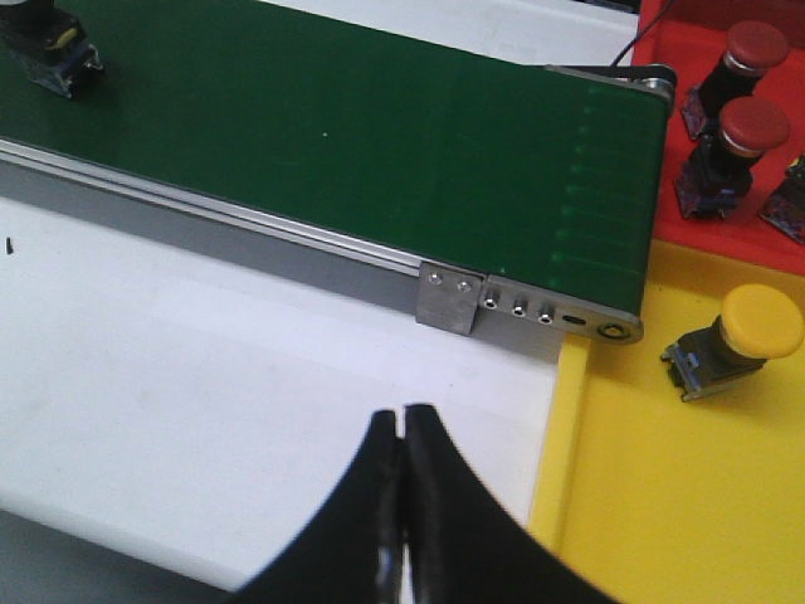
Considering the yellow tray seen at (669, 500) and the red button seen at (756, 43), the object farther from the gripper's fingertips is the red button.
Compared with the yellow button seen at (761, 320), the jaws are further to the left in the image.
Along the image's vertical axis, the red button seen at (756, 43) is displaced from the yellow button seen at (761, 320) in this direction: up.
